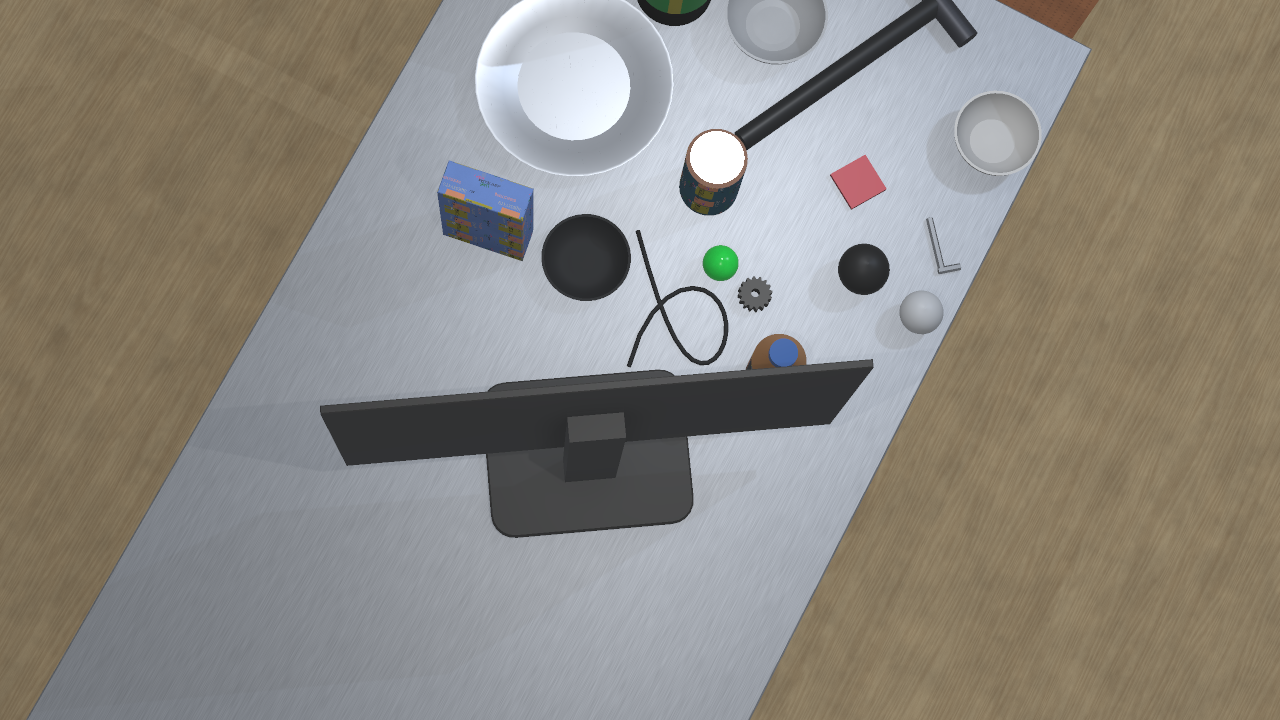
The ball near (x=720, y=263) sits 252 cm from the camera.
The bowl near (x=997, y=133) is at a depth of 260 cm.
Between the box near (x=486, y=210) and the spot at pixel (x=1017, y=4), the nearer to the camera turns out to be the box near (x=486, y=210).
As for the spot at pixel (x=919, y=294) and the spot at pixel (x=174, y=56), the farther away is the spot at pixel (x=174, y=56).
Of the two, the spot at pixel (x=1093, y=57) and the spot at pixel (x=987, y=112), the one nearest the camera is the spot at pixel (x=987, y=112).
